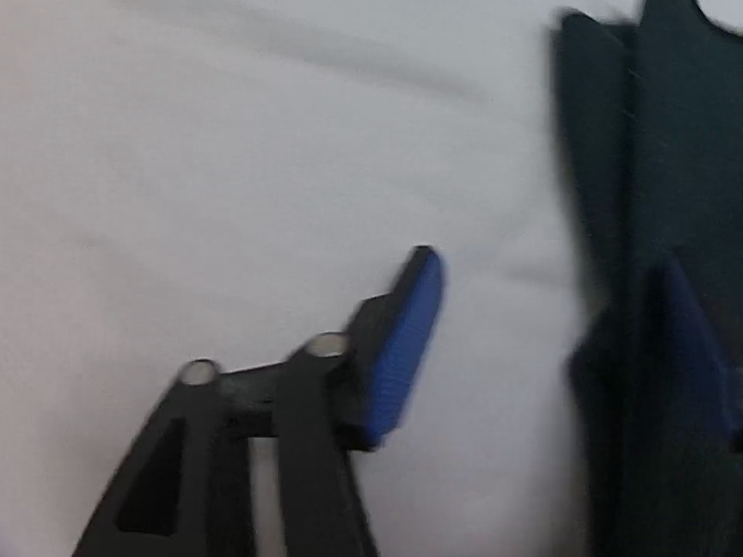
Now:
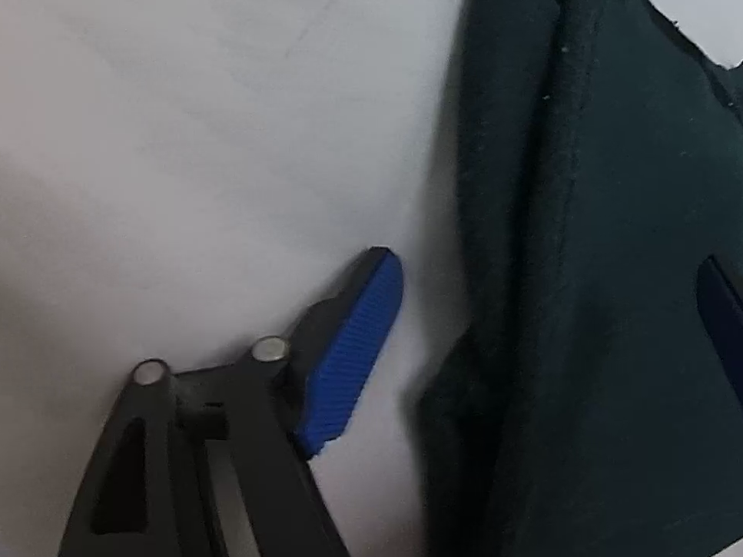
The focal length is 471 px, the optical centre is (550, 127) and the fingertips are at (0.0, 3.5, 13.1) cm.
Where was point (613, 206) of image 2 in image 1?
[707, 181]
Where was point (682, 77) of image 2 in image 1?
out of view
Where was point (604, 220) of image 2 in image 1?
[701, 193]
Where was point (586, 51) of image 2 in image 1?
[656, 76]
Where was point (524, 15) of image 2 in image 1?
[597, 64]
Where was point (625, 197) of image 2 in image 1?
[718, 172]
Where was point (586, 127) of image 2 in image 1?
[666, 125]
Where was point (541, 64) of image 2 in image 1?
[621, 96]
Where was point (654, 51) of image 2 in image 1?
[726, 60]
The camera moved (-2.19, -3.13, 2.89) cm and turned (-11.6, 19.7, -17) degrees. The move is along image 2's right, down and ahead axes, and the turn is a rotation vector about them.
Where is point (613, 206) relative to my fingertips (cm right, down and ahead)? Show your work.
Match in image 1: (707, 181)
Lens distortion: small
Corrected for the turn = (707, 181) rotated by (11.6, -19.7, 17) degrees = (533, 103)
Disparity in y = 103 - 206 = -103 px
Pixels from centre = 103 - 127 = -24 px
Depth = (focal length × move down - pixels from centre × move ahead) / disparity = (471 × (-3.13) - (-24) × 2.89) / (-103) = (-1474.23 - (-69.36)) / (-103) = -1404.87 / (-103) = 13.6 cm
Right of the camera = (x - centre x) × depth / focal length = (613 - 550) × 13.6 / 471 = 1.8 cm
Down from the camera = (y - centre y) × depth / focal length = (206 - 127) × 13.6 / 471 = 2.3 cm
Offset = (right, down, depth) - fingertips = (1.8, 2.3, 13.6) - (0.0, 3.5, 13.1) = (1.8, -1.2, 0.5) cm
Would closing now pinch that exact spot? maybe
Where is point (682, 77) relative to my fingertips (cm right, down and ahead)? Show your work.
Match in image 1: out of view, so can't triangulate
Depth by eye ≈ 20.3 cm
Right of the camera ≈ 5.9 cm
Down from the camera ≈ -2.2 cm
Offset = (right, down, depth) - fingertips = (5.9, -2.2, 20.3) - (0.0, 3.5, 13.1) = (5.9, -5.7, 7.2) cm
Would closing now pinch that exact spot? no
